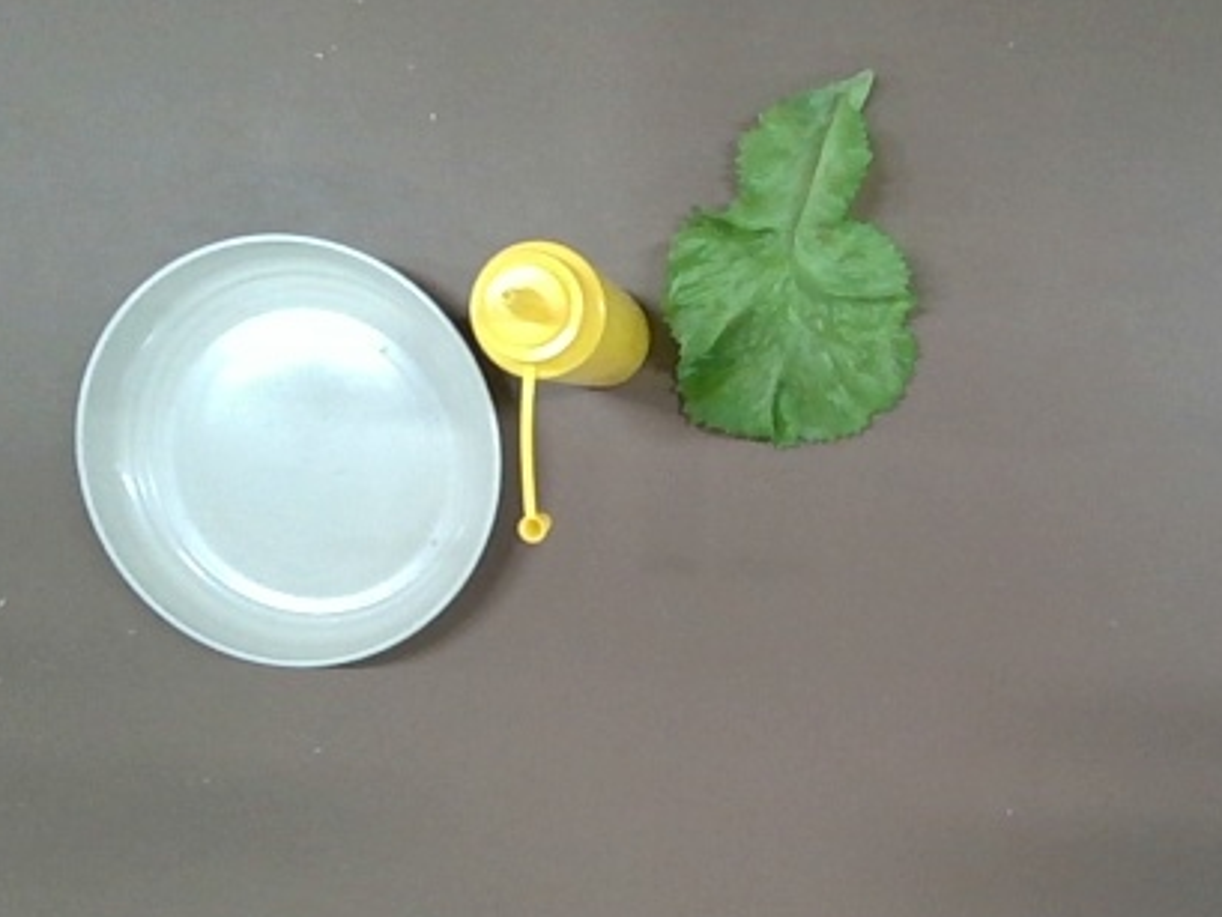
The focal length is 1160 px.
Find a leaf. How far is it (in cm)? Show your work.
Location: (790, 297)
Edges: (755, 126), (815, 440)
Size in the image = √((815 − 755)² + (440 − 126)²) = 320 px
Actual size ≈ 14.4 cm
Depth = focal length × actual size ÷ size in the image = 1160 × 14.4 ÷ 320 = 52.2 cm
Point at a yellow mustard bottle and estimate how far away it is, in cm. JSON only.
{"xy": [551, 321], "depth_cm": 39.4}
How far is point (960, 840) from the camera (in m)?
0.573
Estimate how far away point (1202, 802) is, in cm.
56.7
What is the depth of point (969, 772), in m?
0.568
